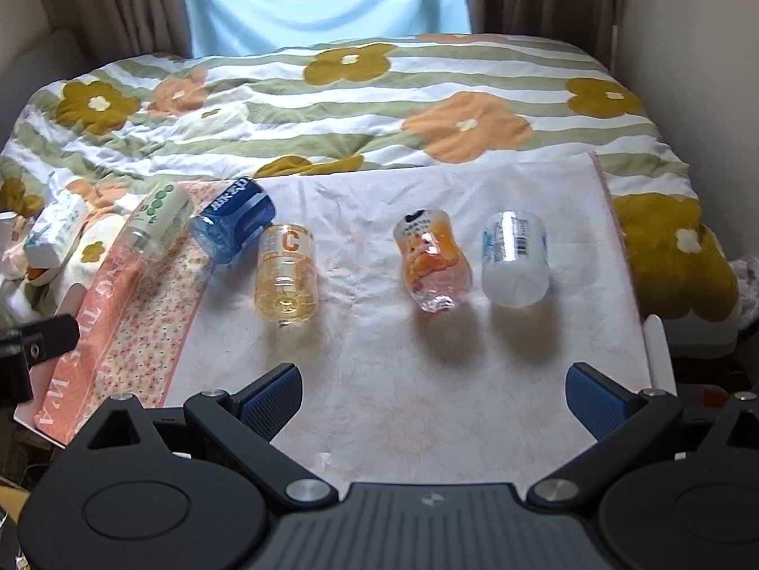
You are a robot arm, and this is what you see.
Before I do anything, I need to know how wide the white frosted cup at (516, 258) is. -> around 0.057 metres
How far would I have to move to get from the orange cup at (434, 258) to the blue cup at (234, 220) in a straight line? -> around 0.223 metres
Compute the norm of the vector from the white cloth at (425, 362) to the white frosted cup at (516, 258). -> around 0.117 metres
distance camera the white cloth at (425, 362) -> around 0.359 metres
